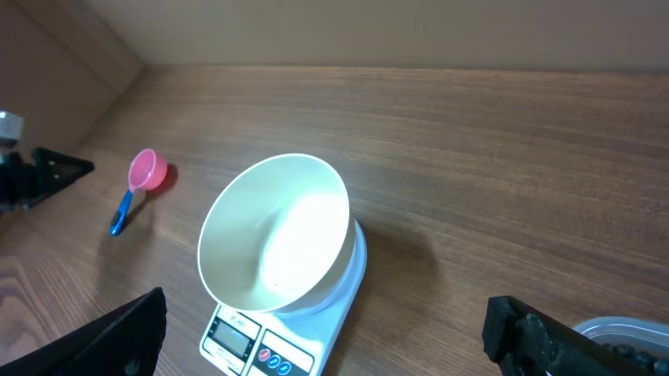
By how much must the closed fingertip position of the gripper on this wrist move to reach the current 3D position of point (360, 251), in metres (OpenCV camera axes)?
(0.031, 0.034, 0.270)

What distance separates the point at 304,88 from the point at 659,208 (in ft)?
1.595

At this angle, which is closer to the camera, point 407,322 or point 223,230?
point 407,322

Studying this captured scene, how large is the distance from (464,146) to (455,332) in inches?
8.34

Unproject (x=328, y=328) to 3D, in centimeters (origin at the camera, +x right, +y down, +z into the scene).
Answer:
(-0.2, 14.1, 33.7)

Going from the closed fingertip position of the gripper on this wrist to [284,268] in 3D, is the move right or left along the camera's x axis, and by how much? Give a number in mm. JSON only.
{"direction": "left", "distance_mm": 51}

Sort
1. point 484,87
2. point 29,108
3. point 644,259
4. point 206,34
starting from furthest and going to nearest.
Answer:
point 29,108 > point 206,34 > point 484,87 > point 644,259

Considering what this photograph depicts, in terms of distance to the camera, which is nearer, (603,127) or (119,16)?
(603,127)

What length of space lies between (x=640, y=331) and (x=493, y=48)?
0.343 meters

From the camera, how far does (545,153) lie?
0.364 m

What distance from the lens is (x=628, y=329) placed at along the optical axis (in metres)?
0.212

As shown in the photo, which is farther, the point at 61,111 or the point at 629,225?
the point at 61,111

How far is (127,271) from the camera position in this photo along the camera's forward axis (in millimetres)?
534

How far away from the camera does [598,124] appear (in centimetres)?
35.7

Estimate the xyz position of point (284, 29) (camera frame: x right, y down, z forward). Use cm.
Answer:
(-7.8, -26.8, 57.3)

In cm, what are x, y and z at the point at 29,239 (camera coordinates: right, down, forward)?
(-63.2, 11.0, 70.4)

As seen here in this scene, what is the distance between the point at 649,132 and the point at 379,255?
0.971 feet

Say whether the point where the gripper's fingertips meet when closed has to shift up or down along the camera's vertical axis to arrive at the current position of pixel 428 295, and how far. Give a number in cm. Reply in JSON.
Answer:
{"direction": "down", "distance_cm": 7.3}

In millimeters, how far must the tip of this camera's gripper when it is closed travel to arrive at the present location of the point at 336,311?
264

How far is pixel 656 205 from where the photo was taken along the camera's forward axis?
0.984 ft

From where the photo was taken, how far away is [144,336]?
0.279 feet

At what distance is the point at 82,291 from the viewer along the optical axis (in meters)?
0.551

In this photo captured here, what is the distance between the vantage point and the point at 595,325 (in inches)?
8.54

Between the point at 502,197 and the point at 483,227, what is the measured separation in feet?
0.128

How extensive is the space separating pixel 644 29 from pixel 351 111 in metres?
0.336

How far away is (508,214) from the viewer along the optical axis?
0.347m

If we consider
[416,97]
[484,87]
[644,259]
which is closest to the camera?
[644,259]
